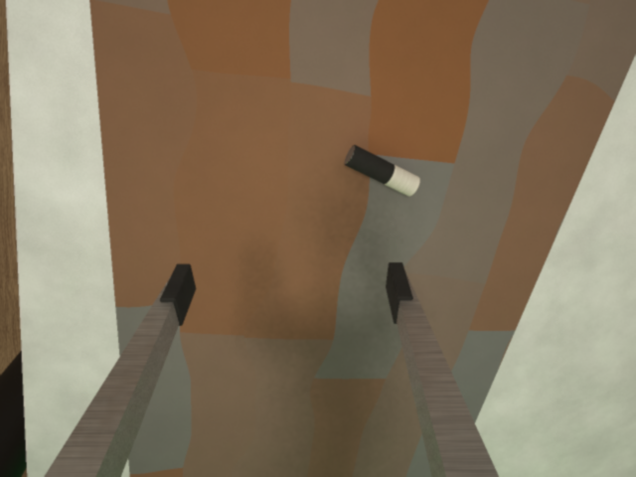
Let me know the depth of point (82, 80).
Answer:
0.228 metres
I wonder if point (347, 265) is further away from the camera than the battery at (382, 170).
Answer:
Yes
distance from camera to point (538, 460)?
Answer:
0.429 metres
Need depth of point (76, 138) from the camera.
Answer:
0.241 metres
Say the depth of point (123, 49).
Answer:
0.221 metres
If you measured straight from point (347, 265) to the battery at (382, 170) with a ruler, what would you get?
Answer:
0.080 metres
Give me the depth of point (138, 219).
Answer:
0.265 metres
